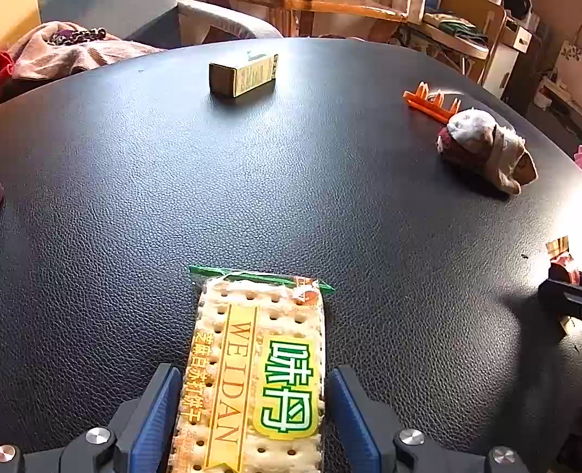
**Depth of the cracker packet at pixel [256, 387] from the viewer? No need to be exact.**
~10 centimetres

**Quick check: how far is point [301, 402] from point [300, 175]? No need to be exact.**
~15 centimetres

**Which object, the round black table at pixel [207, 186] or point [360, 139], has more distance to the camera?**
Point [360, 139]

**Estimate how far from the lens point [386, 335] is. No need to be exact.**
~14 centimetres

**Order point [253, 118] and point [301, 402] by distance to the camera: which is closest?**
Point [301, 402]

